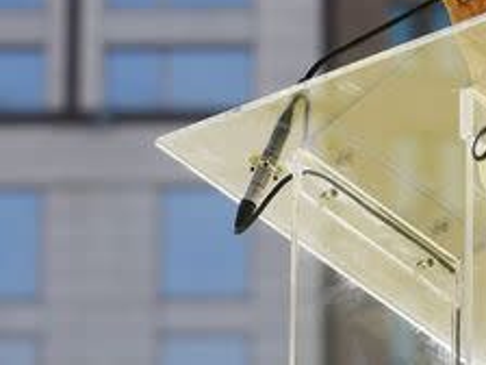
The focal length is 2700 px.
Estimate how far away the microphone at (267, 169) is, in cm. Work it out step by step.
Opposite edges: (303, 96), (235, 234)
Real size across the view ≈ 15.6 cm
Size in pixels = √((303 − 235)² + (234 − 96)²) = 154 px
Depth = focal length × real size / size in pixels = 2700 × 15.6 / 154 = 273.5 cm
